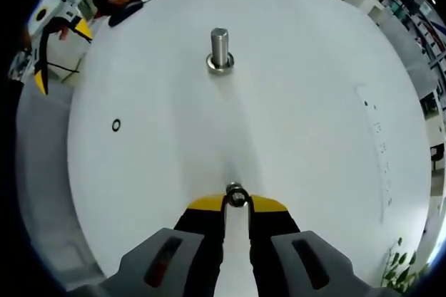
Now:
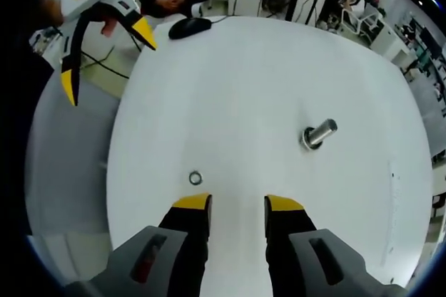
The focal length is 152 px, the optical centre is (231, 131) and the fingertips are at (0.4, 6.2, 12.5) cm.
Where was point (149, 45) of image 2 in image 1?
[87, 37]
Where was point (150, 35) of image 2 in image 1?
[88, 30]
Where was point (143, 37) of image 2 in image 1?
[83, 33]
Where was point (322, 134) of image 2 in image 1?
[220, 46]
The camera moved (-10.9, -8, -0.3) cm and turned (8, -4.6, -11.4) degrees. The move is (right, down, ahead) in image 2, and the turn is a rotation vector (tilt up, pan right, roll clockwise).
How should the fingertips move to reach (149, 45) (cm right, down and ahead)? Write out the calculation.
Match in image 1: (87, 37)
Lens distortion: too large to triangulate
Depth: about 14.5 cm
Right of the camera: about -10.2 cm
Down from the camera: about -10.6 cm
Offset = (right, down, depth) - fingertips = (-10.2, -10.6, 14.5) - (0.4, 6.2, 12.5) = (-10.6, -16.8, 2.0) cm
Between the fingers? no
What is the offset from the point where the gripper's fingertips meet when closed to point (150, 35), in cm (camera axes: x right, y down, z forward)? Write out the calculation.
Match in image 1: (88, 30)
Lens distortion: too large to triangulate
Depth: about 14.1 cm
Right of the camera: about -10.0 cm
Down from the camera: about -11.8 cm
Offset = (right, down, depth) - fingertips = (-10.0, -11.8, 14.1) - (0.4, 6.2, 12.5) = (-10.4, -18.0, 1.6) cm
Between the fingers? no
